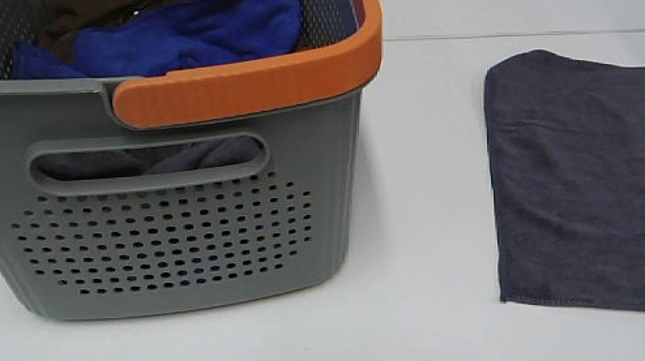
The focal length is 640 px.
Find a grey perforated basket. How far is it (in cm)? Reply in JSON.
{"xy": [206, 237], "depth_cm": 39.1}
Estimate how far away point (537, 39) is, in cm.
72.2
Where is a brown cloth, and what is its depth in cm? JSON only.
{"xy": [85, 5], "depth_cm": 57.2}
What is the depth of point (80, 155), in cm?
35.7
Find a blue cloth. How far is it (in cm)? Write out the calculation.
Location: (247, 22)
Edge pixels: (14, 60), (299, 12)
Apparent size = sqrt((299 - 14)^2 + (60 - 12)^2) = 289 px
Physical size ≈ 23.4 cm
Distance from the camera = focal length * physical size / apparent size = 640 * 23.4 / 289 = 51.8 cm
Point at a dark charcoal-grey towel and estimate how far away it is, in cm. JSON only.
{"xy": [633, 172], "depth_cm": 56.9}
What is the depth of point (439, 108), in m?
0.629
